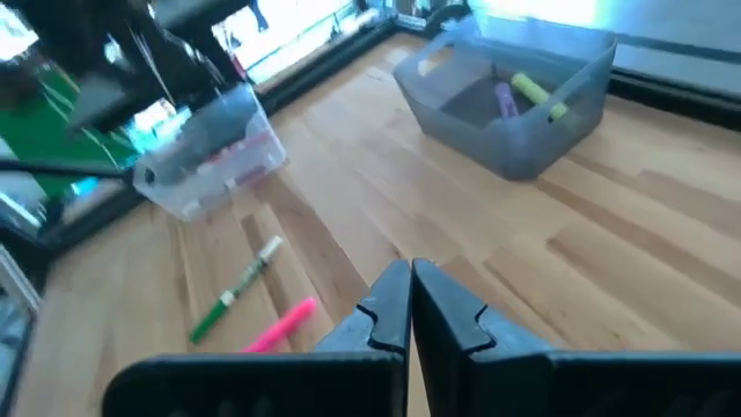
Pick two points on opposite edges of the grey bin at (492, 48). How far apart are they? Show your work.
Physical span ≈ 21.5 cm
Opposite edges: (395, 78), (602, 112)
Span in pixels = √((602 - 395)² + (112 - 78)²) = 210 px
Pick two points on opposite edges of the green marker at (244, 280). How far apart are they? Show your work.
Physical span ≈ 13.8 cm
Opposite edges: (190, 341), (281, 239)
Span in pixels = √((281 - 190)² + (341 - 239)²) = 137 px
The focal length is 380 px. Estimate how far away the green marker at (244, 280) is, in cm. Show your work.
Distance = focal length × physical span / span in pixels = 380 × 13.8 / 137 = 38.3 cm
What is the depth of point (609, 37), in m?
0.324
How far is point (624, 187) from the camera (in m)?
0.315
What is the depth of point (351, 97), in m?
0.601
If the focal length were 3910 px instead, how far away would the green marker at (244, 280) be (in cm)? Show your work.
Distance = focal length × physical span / span in pixels = 3910 × 13.8 / 137 = 393.9 cm
